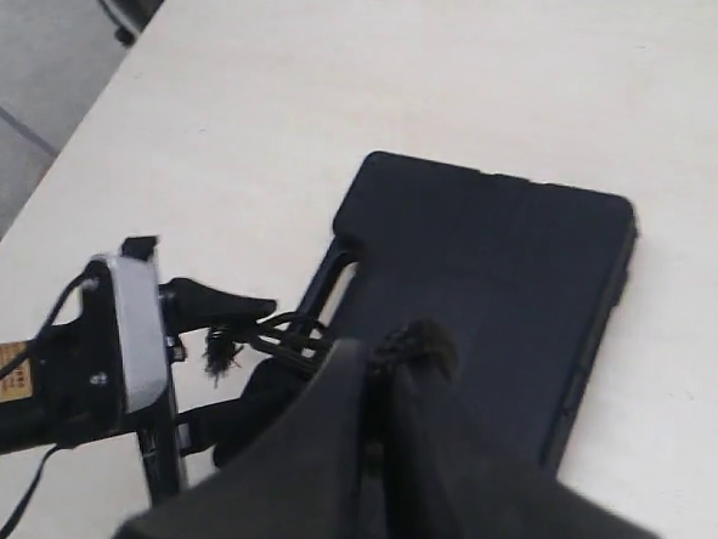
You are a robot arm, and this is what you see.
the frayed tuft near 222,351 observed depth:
39 centimeters
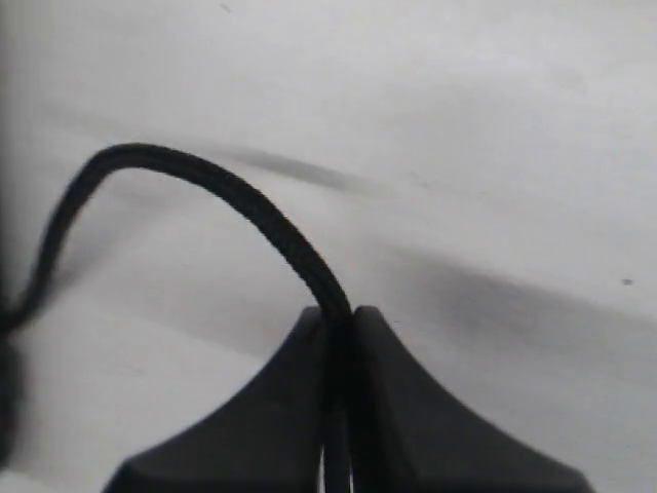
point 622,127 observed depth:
16 centimeters
